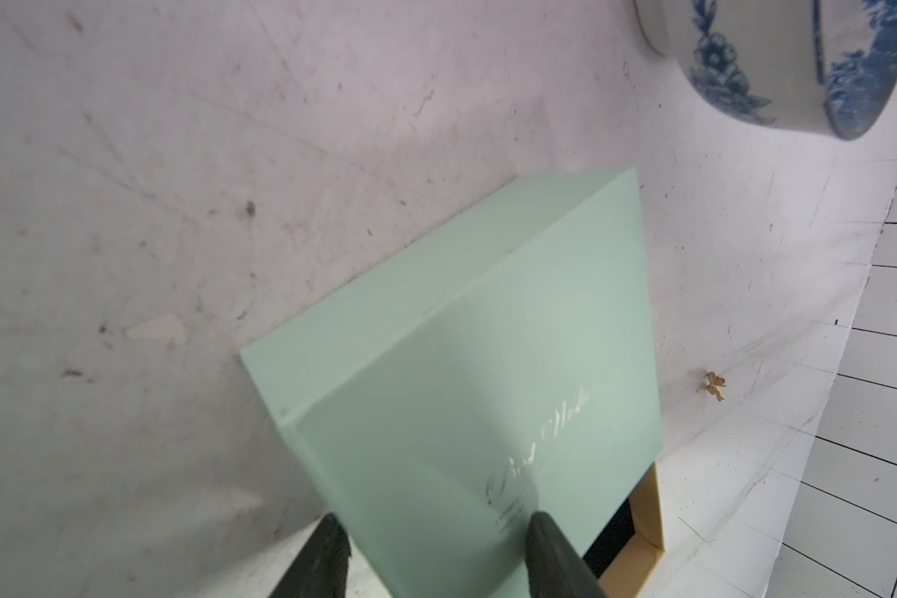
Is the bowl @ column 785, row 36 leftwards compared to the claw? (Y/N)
N
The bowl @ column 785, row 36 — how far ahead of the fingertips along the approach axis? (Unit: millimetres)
44 millimetres
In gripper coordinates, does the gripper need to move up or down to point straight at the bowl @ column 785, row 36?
up
